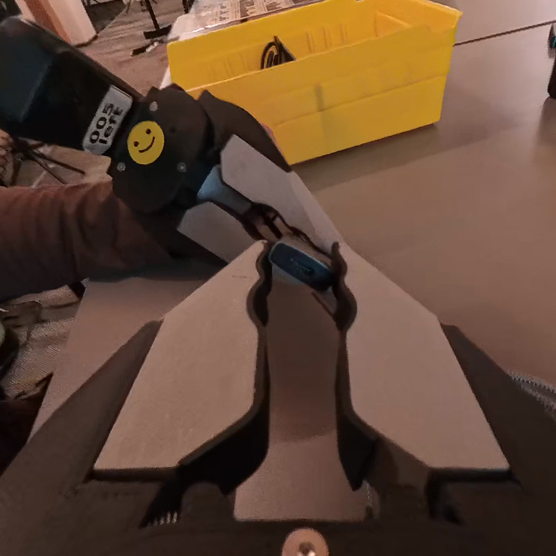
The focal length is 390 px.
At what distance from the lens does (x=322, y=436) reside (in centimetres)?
21.1

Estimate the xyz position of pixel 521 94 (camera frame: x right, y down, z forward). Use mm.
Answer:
(283, -210, 435)

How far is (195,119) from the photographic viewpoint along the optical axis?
0.226 metres

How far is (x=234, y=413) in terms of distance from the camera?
72 mm

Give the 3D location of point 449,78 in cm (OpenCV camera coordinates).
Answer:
(23.1, -26.3, 50.7)

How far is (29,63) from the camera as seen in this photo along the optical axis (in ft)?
0.531

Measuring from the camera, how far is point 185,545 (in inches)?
2.00

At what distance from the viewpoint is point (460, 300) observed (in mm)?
254

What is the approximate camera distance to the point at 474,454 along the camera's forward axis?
0.207 feet

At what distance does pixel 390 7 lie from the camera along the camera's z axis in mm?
473

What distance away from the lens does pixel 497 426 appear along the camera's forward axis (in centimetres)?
6.7

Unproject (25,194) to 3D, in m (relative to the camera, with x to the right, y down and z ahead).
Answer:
(-0.216, -0.072, 0.360)
